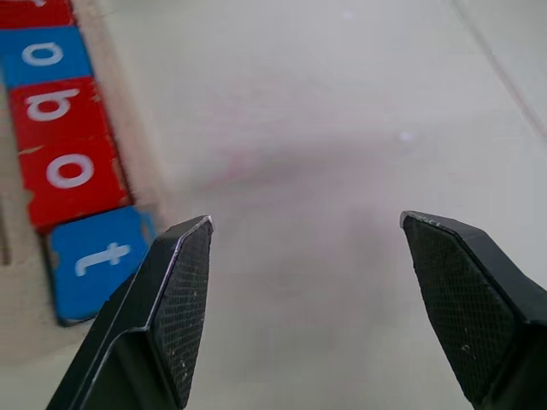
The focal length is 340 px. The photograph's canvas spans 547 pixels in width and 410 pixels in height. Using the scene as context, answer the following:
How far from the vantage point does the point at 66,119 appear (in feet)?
0.43

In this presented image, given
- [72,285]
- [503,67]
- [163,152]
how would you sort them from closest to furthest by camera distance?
[72,285]
[163,152]
[503,67]

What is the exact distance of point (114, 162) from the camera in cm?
12.7

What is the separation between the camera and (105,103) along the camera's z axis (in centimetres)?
14.3

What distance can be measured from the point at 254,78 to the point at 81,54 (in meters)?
0.08

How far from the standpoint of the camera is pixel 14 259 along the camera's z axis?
111mm

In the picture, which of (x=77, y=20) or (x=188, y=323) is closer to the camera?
(x=188, y=323)

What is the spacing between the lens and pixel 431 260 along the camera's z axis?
8.5 cm

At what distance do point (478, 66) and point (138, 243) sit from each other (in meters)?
0.23

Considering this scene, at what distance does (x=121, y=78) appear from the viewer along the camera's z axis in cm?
15.2

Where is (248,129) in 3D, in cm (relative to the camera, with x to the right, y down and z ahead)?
(-1.0, -3.5, 15.6)

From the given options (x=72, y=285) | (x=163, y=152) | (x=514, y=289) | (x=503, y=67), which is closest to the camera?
(x=514, y=289)

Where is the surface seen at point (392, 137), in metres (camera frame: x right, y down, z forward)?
(0.062, -0.033, 0.168)

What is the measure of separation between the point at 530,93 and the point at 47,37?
26.8cm

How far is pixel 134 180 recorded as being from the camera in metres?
0.13

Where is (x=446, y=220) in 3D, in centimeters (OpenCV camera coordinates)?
(4.5, 0.4, 8.5)

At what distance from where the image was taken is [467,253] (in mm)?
71

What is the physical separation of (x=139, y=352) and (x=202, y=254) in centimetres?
3.3

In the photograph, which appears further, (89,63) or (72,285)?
(89,63)

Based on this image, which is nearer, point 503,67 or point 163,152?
point 163,152

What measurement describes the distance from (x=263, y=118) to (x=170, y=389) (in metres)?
0.12

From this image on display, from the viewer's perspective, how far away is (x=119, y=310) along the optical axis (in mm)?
60

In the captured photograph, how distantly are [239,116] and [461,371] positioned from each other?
0.422 feet
